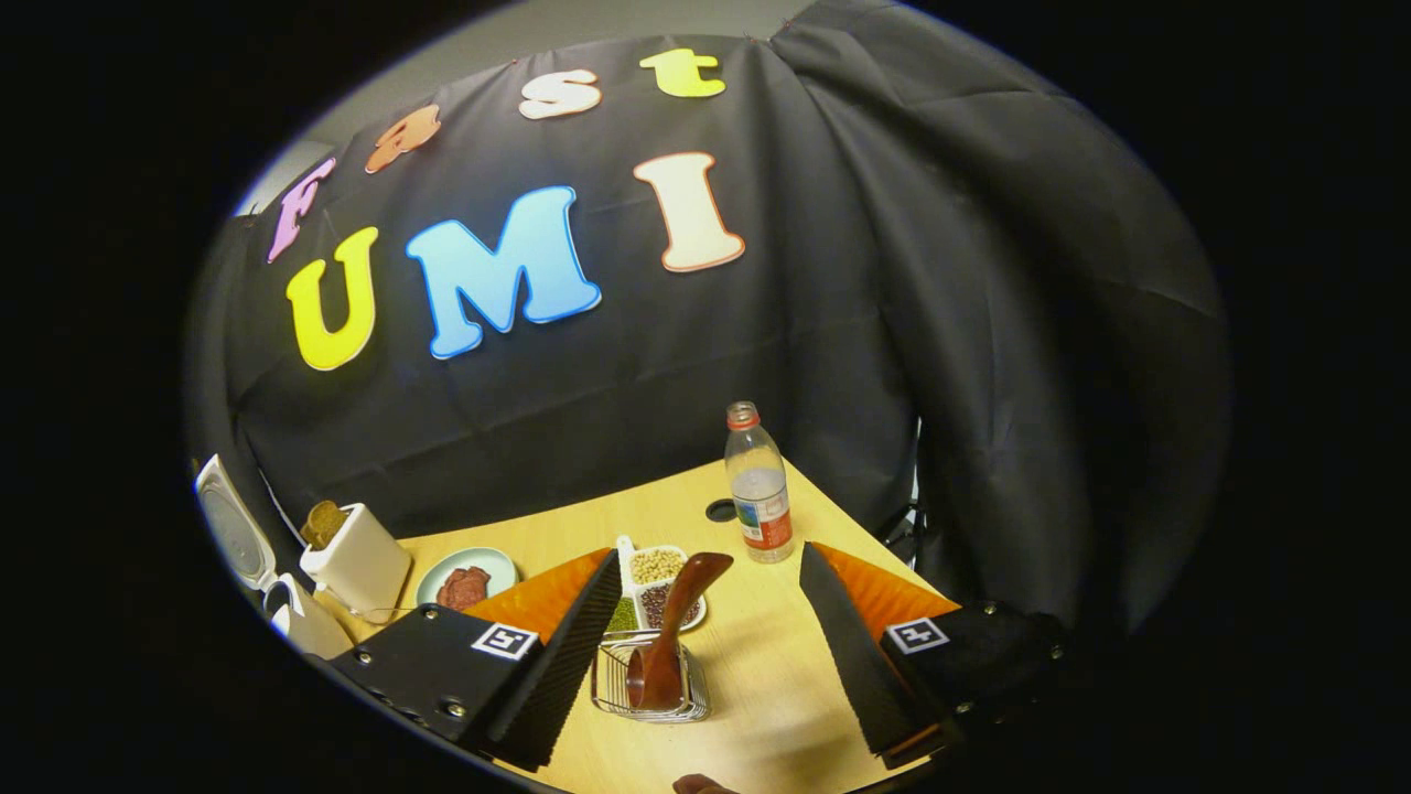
checking depth order, the pale plate at <487, 558> or the bottle at <752, 453> nearer the camera?
bottle
Distance between the pale plate at <487, 558> and the bottle at <752, 453> please
Report lengths in metres. Digits only.
0.451
Please work out how wide the bottle at <752, 453> is. Report lengths in metres. Digits only.
0.052
